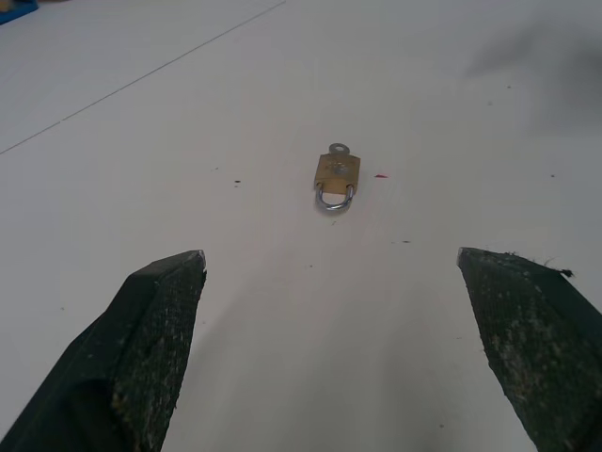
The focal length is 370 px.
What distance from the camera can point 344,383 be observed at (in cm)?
12.9

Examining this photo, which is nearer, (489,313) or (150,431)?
(150,431)

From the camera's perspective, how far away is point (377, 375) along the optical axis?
128 millimetres

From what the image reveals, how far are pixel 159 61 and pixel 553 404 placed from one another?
1.144 feet

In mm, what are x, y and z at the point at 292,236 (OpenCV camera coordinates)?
(-4, 4, 184)

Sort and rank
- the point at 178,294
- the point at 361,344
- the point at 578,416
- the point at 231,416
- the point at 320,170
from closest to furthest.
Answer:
1. the point at 578,416
2. the point at 178,294
3. the point at 231,416
4. the point at 361,344
5. the point at 320,170

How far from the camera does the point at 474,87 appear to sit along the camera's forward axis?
0.859 feet

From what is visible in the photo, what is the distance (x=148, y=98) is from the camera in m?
0.281

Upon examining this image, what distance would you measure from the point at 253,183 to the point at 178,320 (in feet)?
0.450

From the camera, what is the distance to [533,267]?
0.077m

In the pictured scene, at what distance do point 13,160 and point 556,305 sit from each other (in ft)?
0.988

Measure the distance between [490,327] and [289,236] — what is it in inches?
4.38

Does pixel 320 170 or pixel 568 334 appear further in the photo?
pixel 320 170

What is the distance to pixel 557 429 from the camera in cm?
6.5

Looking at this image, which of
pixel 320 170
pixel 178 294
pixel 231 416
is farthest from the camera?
pixel 320 170

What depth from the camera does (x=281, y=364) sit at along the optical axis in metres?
0.136

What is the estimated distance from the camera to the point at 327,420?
11.8cm

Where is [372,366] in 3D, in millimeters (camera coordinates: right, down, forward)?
(25, 49, 131)

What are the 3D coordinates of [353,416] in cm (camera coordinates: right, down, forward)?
(1.7, 6.1, 11.9)

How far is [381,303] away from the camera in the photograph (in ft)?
0.500

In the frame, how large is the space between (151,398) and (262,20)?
14.83 inches

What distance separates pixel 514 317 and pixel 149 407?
0.242ft

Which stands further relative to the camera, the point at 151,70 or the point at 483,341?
the point at 151,70
